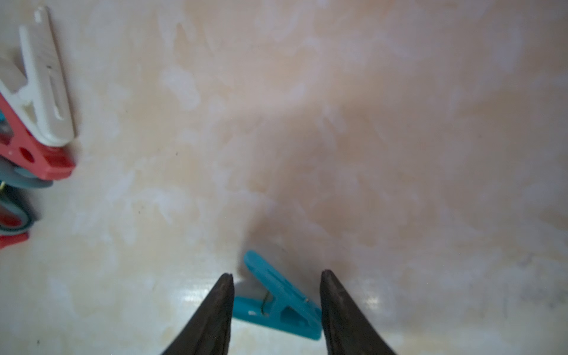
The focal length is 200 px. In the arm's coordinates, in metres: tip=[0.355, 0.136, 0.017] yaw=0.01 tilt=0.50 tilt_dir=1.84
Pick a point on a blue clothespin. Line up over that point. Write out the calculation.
Blue clothespin: at (290, 313)
Where the gripper would land: (280, 284)
Offset right in the image: about 0.005 m
Offset up in the image: about -0.015 m
Image right, in the arm's axes = (cos(yaw), sin(yaw)) = (cos(0.01), sin(0.01)) = (1.000, 0.010)
Image up, in the arm's axes = (-sin(yaw), cos(yaw)) = (-0.010, 1.000)
Move = offset right * image right + offset up * image up = 0.005 * (1.000, 0.010) + (-0.015) * (-0.010, 1.000) = (0.005, -0.015) m
Target = tip + move = (0.355, 0.136) + (0.005, -0.015) = (0.360, 0.121) m
Distance to move = sqrt(0.005^2 + (-0.015)^2) = 0.016 m
Lined up before the move (within 0.02 m)? 0.016 < 0.02, so yes
